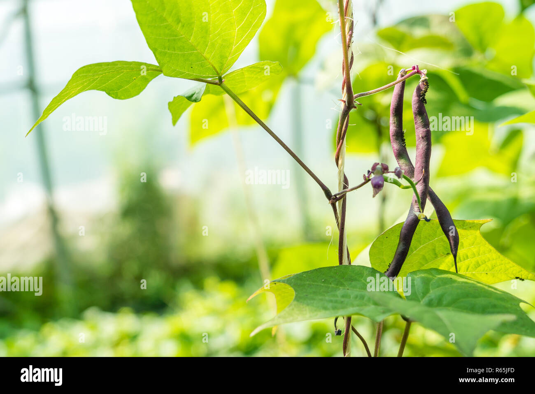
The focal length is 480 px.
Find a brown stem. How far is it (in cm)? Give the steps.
Position in the image: (276, 138)
Opposite edges: (220, 83), (331, 195)
Apparent size = √((331 - 220)² + (195 - 83)²) = 158 px
Physical size ≈ 10.0 cm
Distance from the camera = focal length × physical size / apparent size = 480 × 10.0 / 158 = 30.4 cm
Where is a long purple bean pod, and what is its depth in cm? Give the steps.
Position in the image: (409, 167)
Opposite edges: (398, 76), (456, 271)
Apparent size = √((456 - 398)² + (271 - 76)²) = 203 px
Physical size ≈ 13.0 cm
Distance from the camera = focal length × physical size / apparent size = 480 × 13.0 / 203 = 30.7 cm
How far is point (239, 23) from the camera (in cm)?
30.1
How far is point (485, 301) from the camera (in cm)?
26.2
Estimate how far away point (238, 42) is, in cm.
31.0
